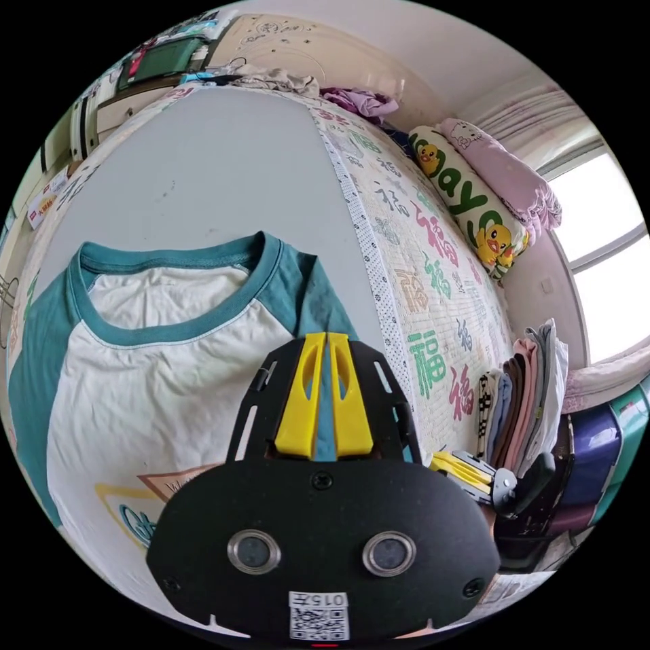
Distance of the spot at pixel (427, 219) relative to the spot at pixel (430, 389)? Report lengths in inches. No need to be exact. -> 19 inches
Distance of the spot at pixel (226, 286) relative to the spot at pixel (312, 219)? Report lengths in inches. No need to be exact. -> 6 inches
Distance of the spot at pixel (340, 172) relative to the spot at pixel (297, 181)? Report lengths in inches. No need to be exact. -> 6 inches
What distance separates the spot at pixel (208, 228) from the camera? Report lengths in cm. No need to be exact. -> 16 centimeters
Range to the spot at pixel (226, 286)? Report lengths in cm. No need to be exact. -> 15 centimeters
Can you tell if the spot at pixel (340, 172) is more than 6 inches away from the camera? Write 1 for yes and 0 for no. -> 1
